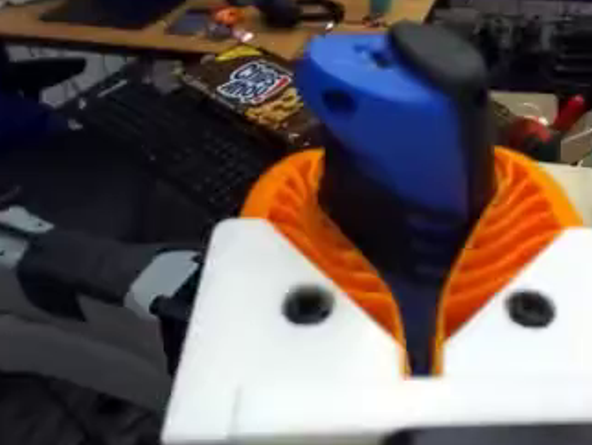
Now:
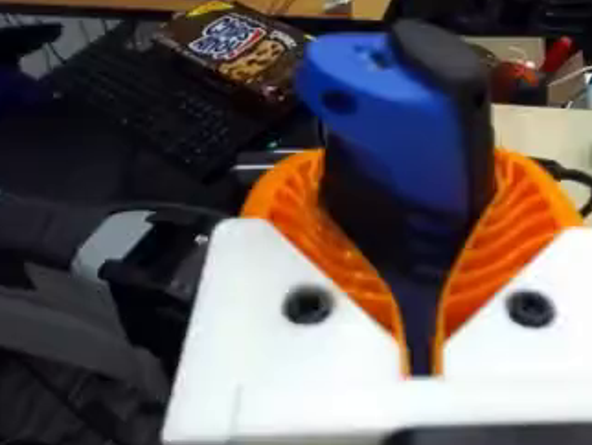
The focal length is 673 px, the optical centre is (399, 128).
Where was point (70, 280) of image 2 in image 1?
[121, 313]
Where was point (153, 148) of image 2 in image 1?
[179, 187]
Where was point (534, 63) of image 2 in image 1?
[546, 119]
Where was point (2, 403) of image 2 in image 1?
out of view
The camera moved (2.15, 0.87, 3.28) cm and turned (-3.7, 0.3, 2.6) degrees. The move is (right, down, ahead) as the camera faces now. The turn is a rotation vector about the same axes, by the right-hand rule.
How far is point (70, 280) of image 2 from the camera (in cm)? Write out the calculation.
Same point in image 1: (121, 313)
Lens distortion: small
With the camera's turn undone = (121, 313) rotated by (3.7, -0.3, -2.6) degrees = (129, 280)
Shift in x = 129 - 70 = 59 px
Pixels from centre = 129 - 399 = -270 px
Depth = (focal length * move right - pixels from centre * move ahead) / shift = (673 * 2.15 - (-270) * 3.28) / 59 = (1446.95 - (-885.6)) / 59 = 2332.55 / 59 = 39.5 cm
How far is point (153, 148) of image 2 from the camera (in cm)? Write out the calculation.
Same point in image 1: (179, 187)
Lens distortion: small
With the camera's turn undone = (179, 187) rotated by (3.7, -0.3, -2.6) degrees = (178, 153)
Shift in x = 178 - 153 = 25 px
Pixels from centre = 178 - 399 = -221 px
Depth = (focal length * move right - pixels from centre * move ahead) / shift = (673 * 2.15 - (-221) * 3.28) / 25 = (1446.95 - (-724.88)) / 25 = 2171.83 / 25 = 86.9 cm
